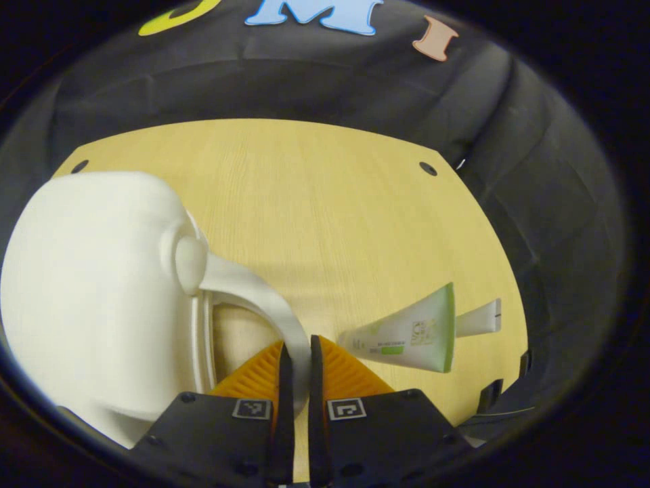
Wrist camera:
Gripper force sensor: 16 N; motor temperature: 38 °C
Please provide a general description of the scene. A gripper with black and orange fingers is positioned at the handle of a large white container on a light wooden surface. Two tubes lie to the right, and dark fabric surrounds the area. Colourful letters are visible at the top of the view.
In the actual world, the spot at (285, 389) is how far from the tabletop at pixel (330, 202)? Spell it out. Thirty-three centimetres.
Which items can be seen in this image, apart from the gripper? A white handled container, two tubes, a tabletop, dark fabric and colourful letters.
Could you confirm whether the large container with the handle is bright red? No, the container is white.
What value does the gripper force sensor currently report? 16 N
